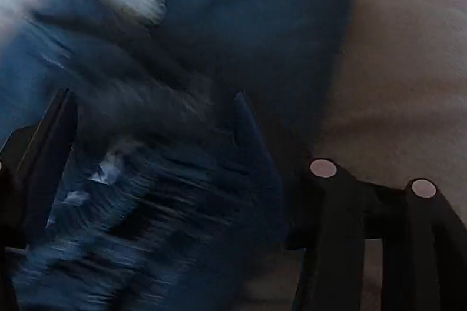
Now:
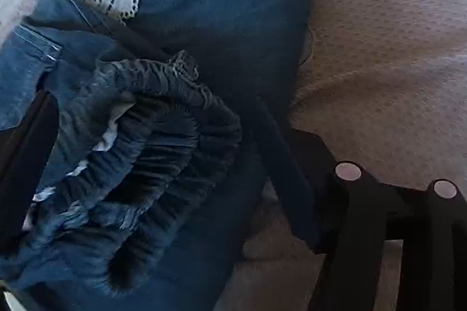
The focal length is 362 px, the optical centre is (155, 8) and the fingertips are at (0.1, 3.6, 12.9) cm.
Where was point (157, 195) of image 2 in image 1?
[165, 232]
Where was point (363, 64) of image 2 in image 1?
[394, 98]
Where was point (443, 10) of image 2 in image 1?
out of view
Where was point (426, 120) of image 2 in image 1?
[451, 164]
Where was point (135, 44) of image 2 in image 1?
[151, 57]
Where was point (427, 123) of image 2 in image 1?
[452, 168]
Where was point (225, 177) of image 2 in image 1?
[239, 217]
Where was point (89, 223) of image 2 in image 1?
[89, 256]
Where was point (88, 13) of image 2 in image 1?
[106, 14]
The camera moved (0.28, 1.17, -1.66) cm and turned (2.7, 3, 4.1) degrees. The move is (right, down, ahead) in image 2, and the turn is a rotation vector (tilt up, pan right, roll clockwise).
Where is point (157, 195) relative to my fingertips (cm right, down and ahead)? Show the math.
Same point in image 1: (165, 232)
Lens distortion: too large to triangulate
Depth by eye: about 12.2 cm
Right of the camera: about 0.1 cm
Down from the camera: about 7.0 cm
Offset = (right, down, depth) - fingertips = (0.1, 7.0, 12.2) - (0.1, 3.6, 12.9) = (0.0, 3.4, -0.7) cm
Would the fingertips close on that exact spot? no
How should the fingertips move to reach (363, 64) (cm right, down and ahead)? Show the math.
Same point in image 1: (394, 98)
Lens distortion: too large to triangulate
Depth by eye: about 15.4 cm
Right of the camera: about 10.1 cm
Down from the camera: about 2.7 cm
Offset = (right, down, depth) - fingertips = (10.1, 2.7, 15.4) - (0.1, 3.6, 12.9) = (10.0, -0.9, 2.5) cm
Would the fingertips close on that exact spot? no
